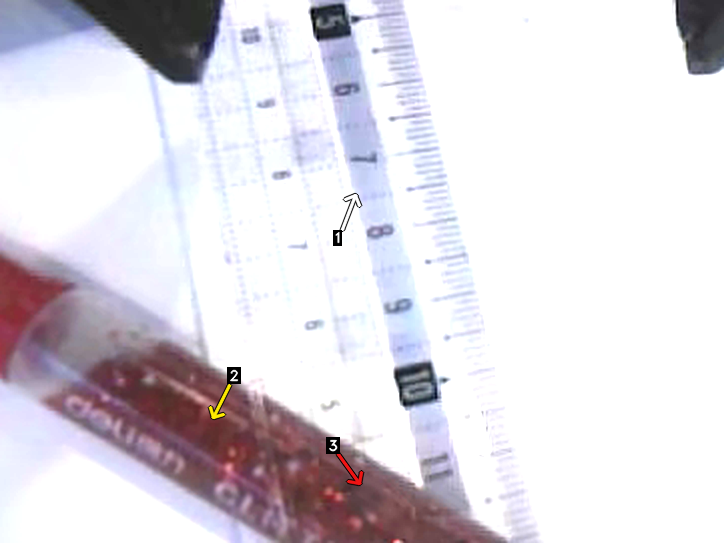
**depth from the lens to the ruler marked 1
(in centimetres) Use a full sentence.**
From the lens, the ruler marked 1 is about 12.7cm away.

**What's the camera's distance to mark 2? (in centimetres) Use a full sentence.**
The camera is separated from mark 2 by 12.1cm.

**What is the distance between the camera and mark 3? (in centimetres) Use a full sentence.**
The distance from the camera to mark 3 comes out to 11.8cm.

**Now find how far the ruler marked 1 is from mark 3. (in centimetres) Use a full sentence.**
Mark 3 and the ruler marked 1 sit about 3.6cm from each other.

